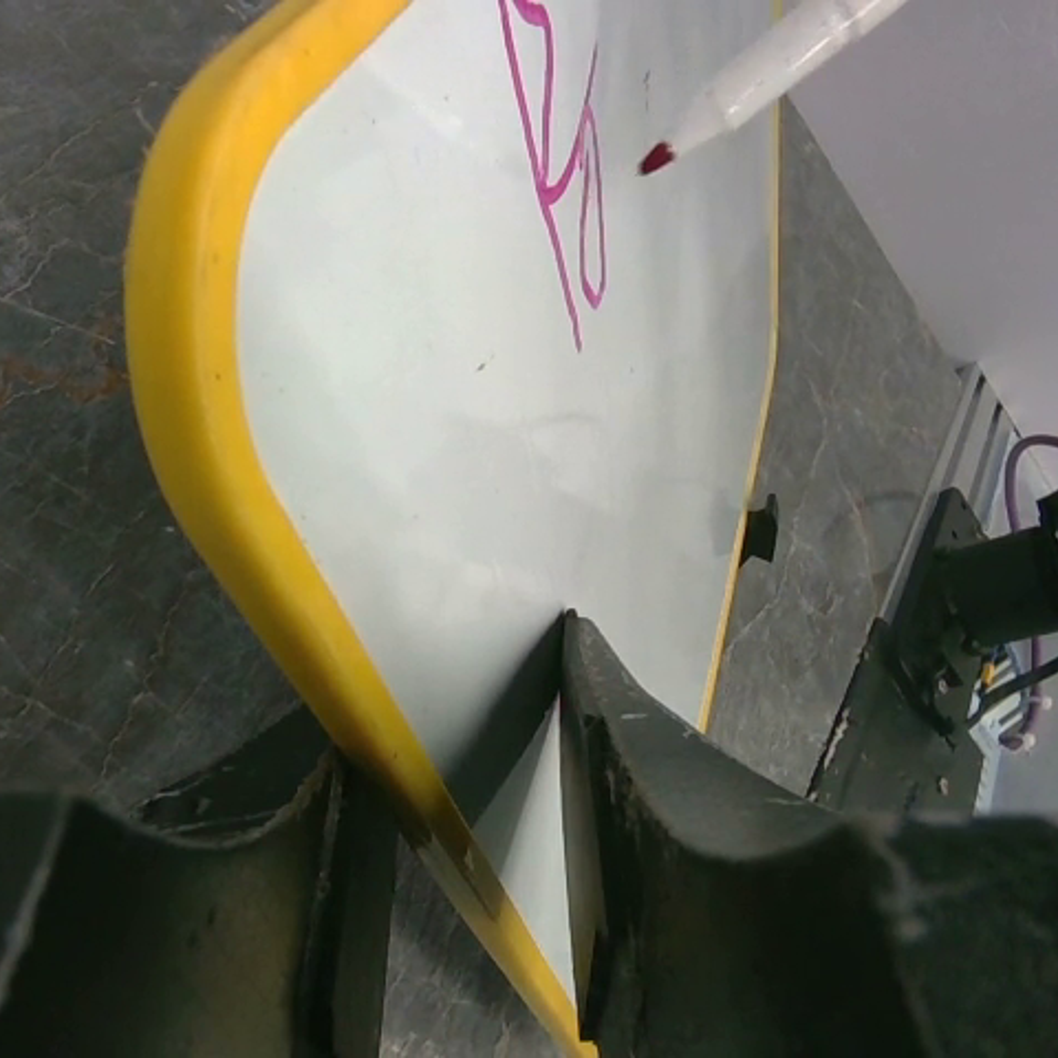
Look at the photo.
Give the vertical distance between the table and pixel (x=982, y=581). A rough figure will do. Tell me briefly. Relative to the table, the height of pixel (x=982, y=581) is 37 millimeters.
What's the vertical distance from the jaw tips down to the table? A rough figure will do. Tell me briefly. The tool tip's height over the table is 112 millimeters.
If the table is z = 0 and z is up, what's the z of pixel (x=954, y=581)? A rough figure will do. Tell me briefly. Pixel (x=954, y=581) is 21 millimeters above the table.
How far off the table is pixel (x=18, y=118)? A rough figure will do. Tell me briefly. Pixel (x=18, y=118) is 0 millimeters above the table.
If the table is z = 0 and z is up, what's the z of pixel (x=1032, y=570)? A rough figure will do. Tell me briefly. Pixel (x=1032, y=570) is 65 millimeters above the table.
